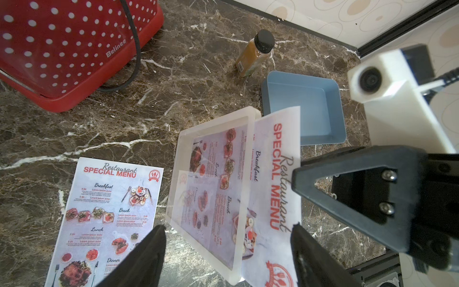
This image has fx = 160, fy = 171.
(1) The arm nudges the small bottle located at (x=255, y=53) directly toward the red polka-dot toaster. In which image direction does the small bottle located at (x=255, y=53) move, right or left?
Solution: left
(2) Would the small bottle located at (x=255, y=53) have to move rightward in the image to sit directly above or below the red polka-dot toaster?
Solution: no
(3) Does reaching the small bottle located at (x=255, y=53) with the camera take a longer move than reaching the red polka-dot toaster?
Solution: yes
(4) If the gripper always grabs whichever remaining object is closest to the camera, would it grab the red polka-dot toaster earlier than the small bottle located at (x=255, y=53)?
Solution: yes
